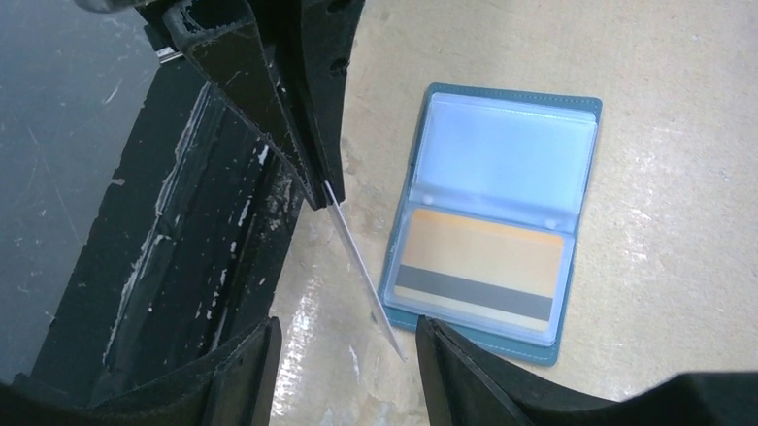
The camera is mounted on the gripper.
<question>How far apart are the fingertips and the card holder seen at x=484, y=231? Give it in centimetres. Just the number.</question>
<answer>13.1</answer>
